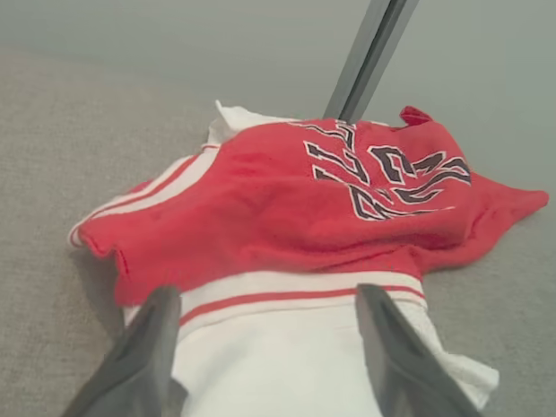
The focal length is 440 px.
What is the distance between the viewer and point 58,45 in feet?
1.99

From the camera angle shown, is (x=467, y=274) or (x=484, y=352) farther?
(x=467, y=274)

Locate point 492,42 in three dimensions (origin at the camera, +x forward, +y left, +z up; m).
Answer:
(0.726, -0.340, 0.260)

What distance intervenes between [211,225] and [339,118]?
0.62 metres

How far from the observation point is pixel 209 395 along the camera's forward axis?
0.15 m

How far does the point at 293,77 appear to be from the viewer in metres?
0.70

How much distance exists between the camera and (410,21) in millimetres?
692

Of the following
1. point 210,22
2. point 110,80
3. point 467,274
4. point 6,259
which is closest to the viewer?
point 6,259

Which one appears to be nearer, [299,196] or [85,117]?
[299,196]

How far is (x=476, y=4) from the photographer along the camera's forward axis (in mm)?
689

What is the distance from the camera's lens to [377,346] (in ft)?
0.28

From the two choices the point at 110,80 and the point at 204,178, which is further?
the point at 110,80

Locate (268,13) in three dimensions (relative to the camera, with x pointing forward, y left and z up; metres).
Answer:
(0.638, 0.012, 0.263)

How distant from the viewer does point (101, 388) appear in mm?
72

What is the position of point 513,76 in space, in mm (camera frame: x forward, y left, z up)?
(766, -396, 220)

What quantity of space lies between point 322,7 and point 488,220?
45.2 centimetres

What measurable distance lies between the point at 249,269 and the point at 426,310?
10.2 centimetres

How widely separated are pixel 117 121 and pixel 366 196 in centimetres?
16.7

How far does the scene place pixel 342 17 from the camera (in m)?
0.66

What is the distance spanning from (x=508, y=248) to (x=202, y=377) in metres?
0.26

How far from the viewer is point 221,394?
0.507ft

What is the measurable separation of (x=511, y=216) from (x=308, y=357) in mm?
243

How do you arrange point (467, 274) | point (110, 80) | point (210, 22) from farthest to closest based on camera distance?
point (210, 22) > point (110, 80) > point (467, 274)
